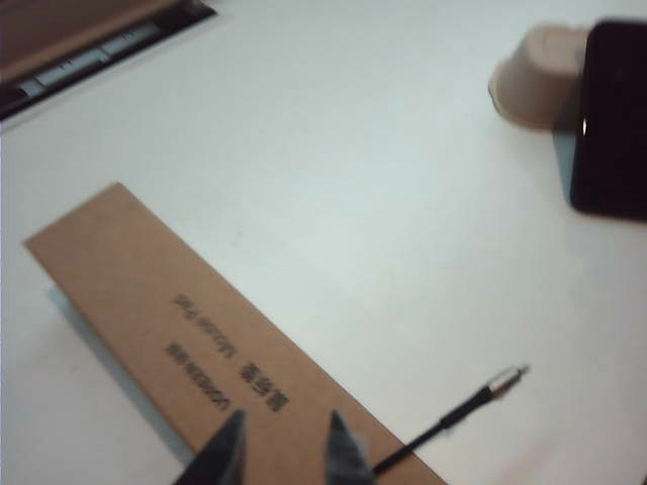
Question: Next, the distance between the surface at (189, 346) and the surface at (433, 136).
Answer: 288mm

Question: What's the spatial distance between the surface at (268, 332) and the surface at (300, 357)?
Answer: 22mm

Question: Tell which is farther away: the surface at (136, 63) or the surface at (268, 332).
Answer: The surface at (136, 63)

Question: Estimate depth: the surface at (189, 346).
Answer: 236mm

Question: Measure how far the surface at (131, 466) and the surface at (136, 63) are from each other.
Answer: 410mm

Question: At what distance from the camera does the surface at (300, 357) appear?
Answer: 230mm

Question: Distance from camera: which is greater, the surface at (433, 136) or the surface at (131, 466)?
Answer: The surface at (433, 136)

Question: What's the distance to the surface at (298, 185) from the camera position?
Answer: 388mm

